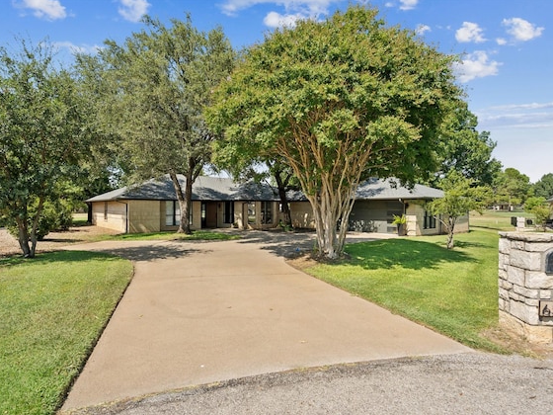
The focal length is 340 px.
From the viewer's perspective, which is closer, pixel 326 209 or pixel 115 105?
pixel 326 209

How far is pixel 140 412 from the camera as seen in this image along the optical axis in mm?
3088

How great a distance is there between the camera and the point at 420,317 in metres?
5.91

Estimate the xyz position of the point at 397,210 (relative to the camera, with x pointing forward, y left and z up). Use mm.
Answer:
(22230, -7800, -228)

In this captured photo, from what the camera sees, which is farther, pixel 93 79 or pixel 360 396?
pixel 93 79

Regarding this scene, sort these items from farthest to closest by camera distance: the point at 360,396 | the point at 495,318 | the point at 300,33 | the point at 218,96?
the point at 218,96
the point at 300,33
the point at 495,318
the point at 360,396

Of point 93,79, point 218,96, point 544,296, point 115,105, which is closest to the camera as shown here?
point 544,296

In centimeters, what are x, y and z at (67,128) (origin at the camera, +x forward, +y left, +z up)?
(1067, 678, 254)

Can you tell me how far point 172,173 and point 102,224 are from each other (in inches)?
407

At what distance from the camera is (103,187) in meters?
32.5

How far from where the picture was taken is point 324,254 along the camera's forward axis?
1203cm

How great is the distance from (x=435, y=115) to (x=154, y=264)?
9860 mm

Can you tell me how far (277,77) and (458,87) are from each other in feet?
18.4

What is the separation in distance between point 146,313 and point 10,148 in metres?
8.22

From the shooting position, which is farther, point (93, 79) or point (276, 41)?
point (93, 79)

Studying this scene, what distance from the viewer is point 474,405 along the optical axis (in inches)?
132

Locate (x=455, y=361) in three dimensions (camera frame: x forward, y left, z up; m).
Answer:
(4.31, -2.23, -1.92)

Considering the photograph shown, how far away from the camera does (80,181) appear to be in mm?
11193

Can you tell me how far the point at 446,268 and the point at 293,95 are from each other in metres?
7.05

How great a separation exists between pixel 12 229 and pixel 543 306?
16.0 meters

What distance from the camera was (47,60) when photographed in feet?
35.5

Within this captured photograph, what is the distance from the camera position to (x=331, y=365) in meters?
4.14

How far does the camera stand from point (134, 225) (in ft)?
71.8
